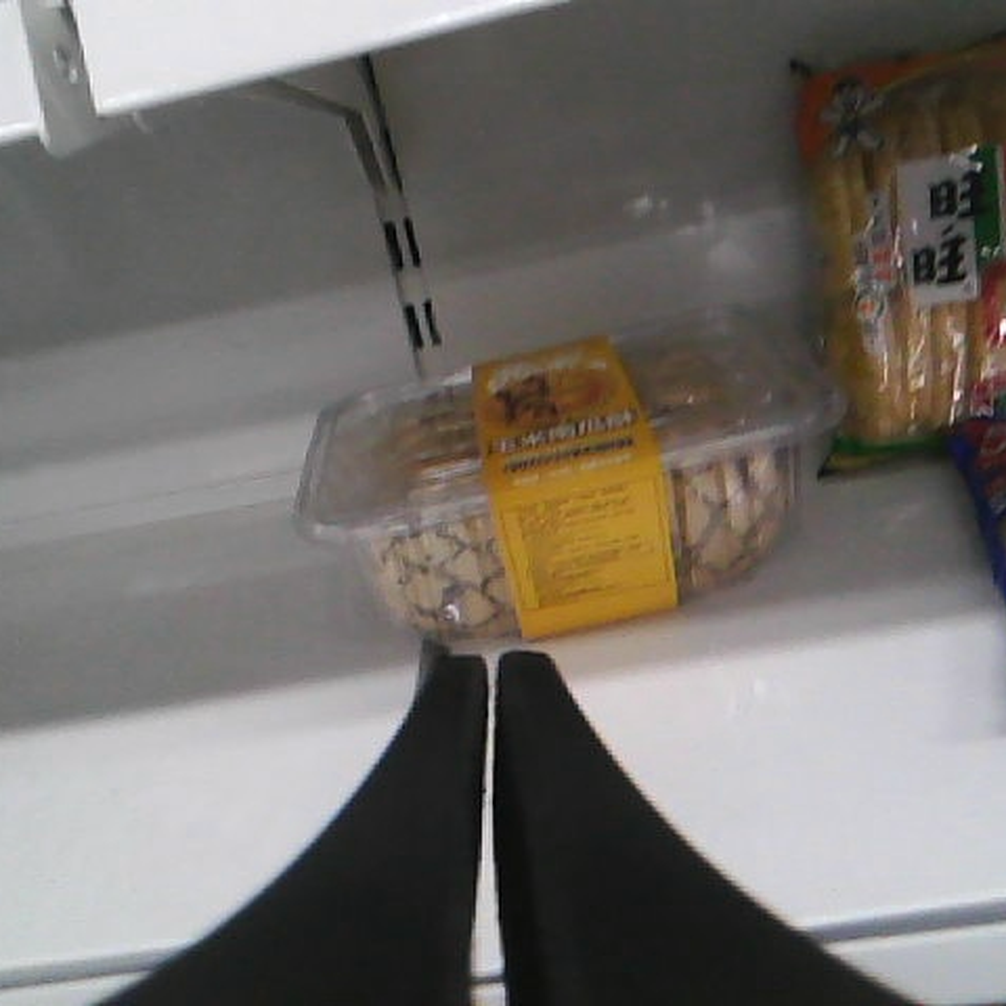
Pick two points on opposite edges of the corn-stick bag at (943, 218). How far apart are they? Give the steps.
Actual size ≈ 18.3 cm
Opposite edges: (929, 56), (961, 419)
Size in the image = √((961 - 929)² + (419 - 56)²) = 364 px
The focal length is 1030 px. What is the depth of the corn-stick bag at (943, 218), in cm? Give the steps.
Depth = focal length · actual size / size in the image = 1030 · 18.3 / 364 = 51.8 cm
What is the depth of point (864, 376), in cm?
54.1
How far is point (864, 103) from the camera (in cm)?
52.0
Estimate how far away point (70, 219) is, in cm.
61.2
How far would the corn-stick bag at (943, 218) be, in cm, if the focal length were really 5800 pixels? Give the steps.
Depth = focal length · actual size / size in the image = 5800 · 18.3 / 364 = 291.6 cm
